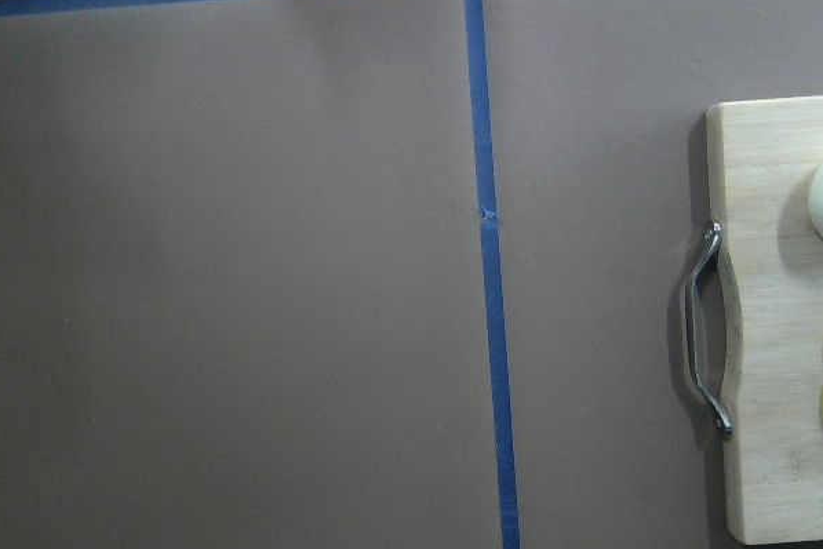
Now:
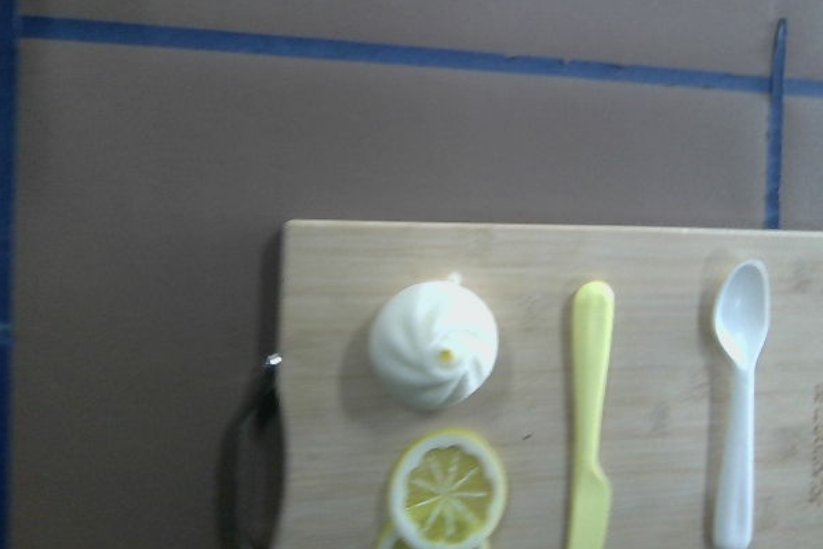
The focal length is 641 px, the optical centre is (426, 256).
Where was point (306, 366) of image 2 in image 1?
[749, 228]
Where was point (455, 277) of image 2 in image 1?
out of view
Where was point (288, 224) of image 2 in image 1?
[719, 105]
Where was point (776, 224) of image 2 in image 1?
out of view
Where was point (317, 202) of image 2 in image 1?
[731, 87]
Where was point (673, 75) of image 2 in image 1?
out of view
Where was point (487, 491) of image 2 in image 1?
out of view
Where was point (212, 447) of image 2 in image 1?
[662, 310]
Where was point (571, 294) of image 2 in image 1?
out of view
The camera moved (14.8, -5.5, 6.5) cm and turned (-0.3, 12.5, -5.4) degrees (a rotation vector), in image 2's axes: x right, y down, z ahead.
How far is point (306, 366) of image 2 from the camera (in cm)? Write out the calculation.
In image 1: (749, 228)
Lens distortion: small
With the camera's turn undone = (749, 228) rotated by (0.3, -12.5, 5.4) degrees = (590, 249)
Shift in x = 590 − 306 = 284 px
Pixels from centre = 590 − 426 = 164 px
Depth = (focal length × move right − pixels from centre × move ahead) ÷ shift = (641 × 14.8 − 164 × 6.5) ÷ 284 = (9486.8 − 1066) ÷ 284 = 8420.8 ÷ 284 = 29.7 cm
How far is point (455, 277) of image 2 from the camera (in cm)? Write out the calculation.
In image 1: out of view, so can't triangulate
Estimated depth ≈ 31.2 cm
